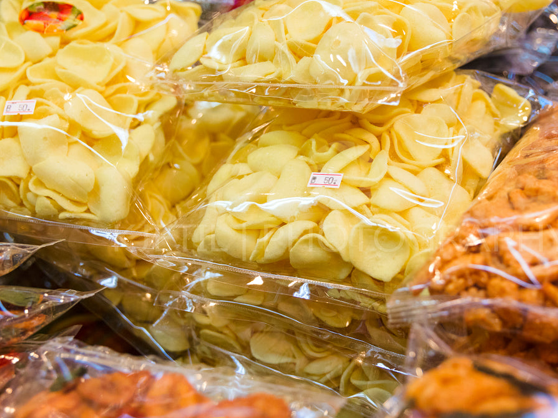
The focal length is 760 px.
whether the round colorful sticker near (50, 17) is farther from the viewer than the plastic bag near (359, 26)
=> yep
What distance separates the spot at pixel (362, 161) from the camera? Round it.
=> 50 cm
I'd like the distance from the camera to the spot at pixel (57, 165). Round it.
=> 51 cm
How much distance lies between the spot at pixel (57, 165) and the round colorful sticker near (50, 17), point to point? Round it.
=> 14 cm
